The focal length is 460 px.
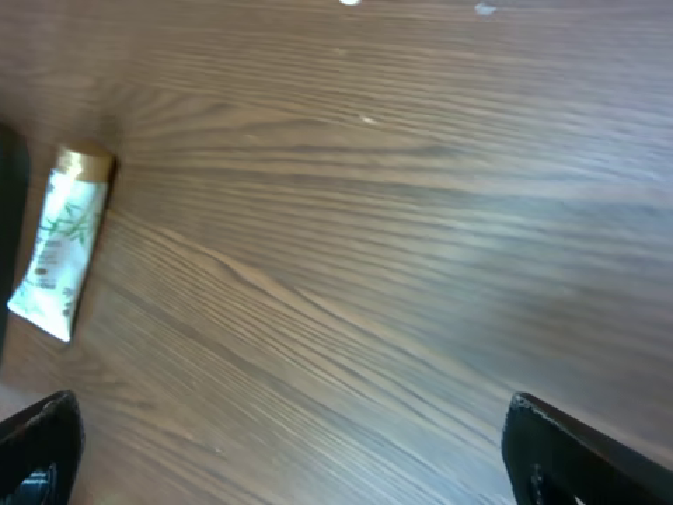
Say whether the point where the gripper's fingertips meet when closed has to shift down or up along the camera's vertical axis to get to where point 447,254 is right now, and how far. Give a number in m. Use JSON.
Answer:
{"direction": "up", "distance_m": 0.033}

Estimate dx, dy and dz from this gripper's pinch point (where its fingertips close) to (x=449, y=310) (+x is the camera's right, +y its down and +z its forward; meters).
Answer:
(0.078, 0.001, 0.190)

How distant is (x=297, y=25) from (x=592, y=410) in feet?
0.999

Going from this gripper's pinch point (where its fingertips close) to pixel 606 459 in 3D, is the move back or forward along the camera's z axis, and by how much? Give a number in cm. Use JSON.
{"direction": "back", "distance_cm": 2.4}

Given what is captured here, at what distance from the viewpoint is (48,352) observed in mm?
494

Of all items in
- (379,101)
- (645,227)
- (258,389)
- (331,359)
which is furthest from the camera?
(258,389)

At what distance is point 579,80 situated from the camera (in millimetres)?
250

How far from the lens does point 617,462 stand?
0.069 meters

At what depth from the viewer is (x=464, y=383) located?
282mm

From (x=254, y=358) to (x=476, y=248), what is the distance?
187mm

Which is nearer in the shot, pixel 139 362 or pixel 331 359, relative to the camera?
pixel 331 359

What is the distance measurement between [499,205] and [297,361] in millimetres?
175

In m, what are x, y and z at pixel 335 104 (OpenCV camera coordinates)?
(-0.001, -0.102, 0.315)

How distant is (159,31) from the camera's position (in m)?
0.393

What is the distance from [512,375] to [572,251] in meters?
0.076

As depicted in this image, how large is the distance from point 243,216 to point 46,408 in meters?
0.283

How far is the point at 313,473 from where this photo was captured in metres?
0.333

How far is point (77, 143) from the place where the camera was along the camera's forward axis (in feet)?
1.334

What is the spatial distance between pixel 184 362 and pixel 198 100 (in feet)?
0.746

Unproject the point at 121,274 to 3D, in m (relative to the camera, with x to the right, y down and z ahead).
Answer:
(-0.211, 0.021, 0.427)

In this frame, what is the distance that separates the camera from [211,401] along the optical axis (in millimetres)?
378

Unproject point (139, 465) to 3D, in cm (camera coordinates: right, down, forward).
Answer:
(-19.2, 20.8, 42.6)

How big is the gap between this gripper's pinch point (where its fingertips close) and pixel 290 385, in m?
0.255

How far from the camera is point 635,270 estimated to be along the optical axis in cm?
24.2

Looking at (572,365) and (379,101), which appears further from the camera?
(379,101)

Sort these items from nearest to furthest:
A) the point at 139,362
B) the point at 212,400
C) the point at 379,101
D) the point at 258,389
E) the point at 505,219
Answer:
the point at 505,219, the point at 379,101, the point at 258,389, the point at 212,400, the point at 139,362

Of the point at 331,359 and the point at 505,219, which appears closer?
the point at 505,219
